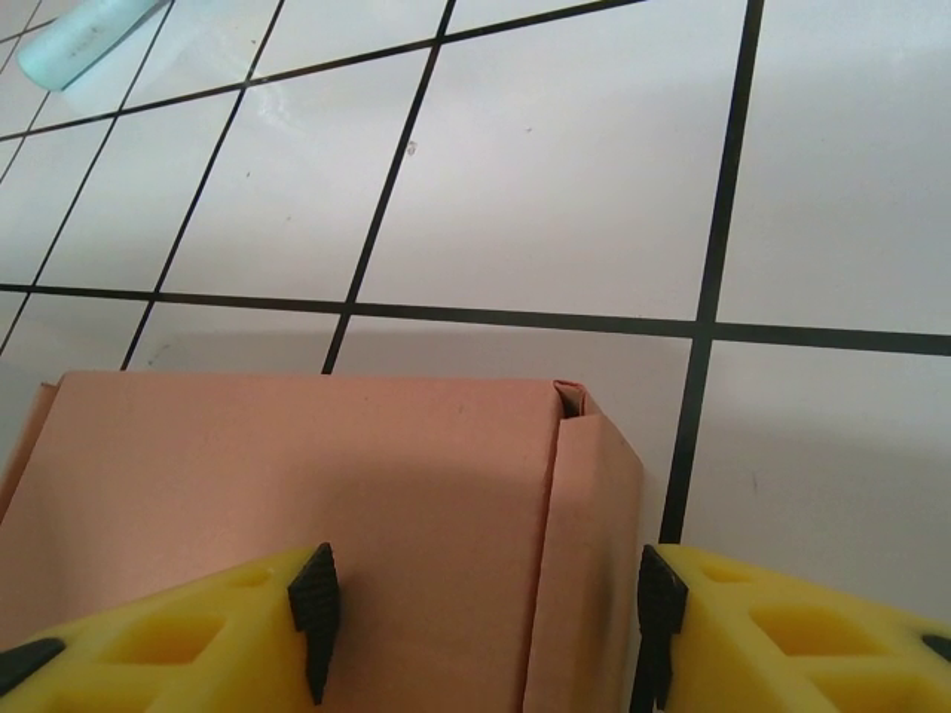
How big is the gap between the gripper tips and the box at <473, 504> (centimeters)? Answer: About 1.3 cm.
